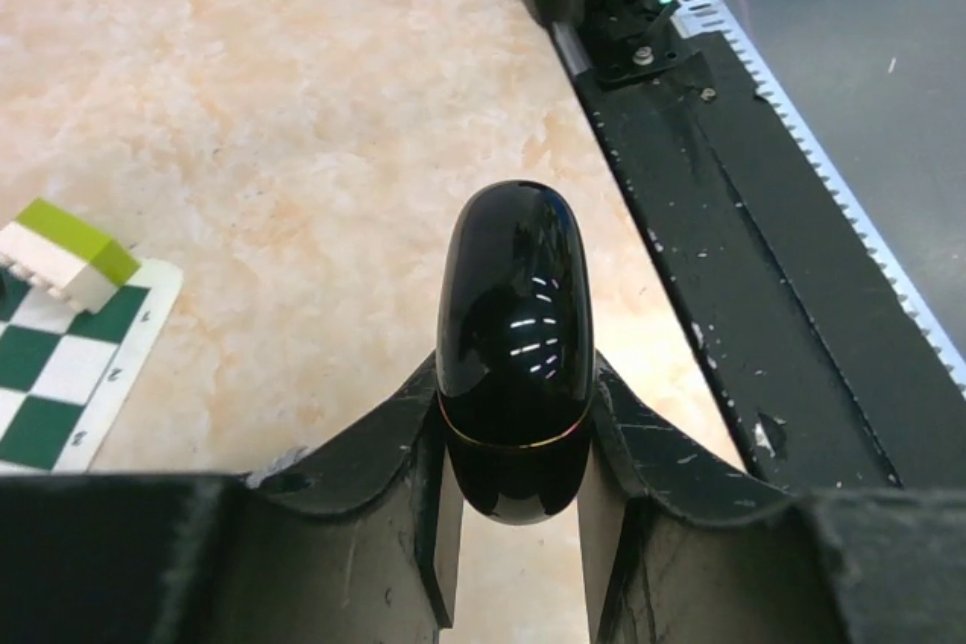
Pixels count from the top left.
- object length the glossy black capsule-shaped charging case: 5 centimetres
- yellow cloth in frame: no
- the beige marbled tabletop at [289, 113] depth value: 46 centimetres
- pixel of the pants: no pants in this image
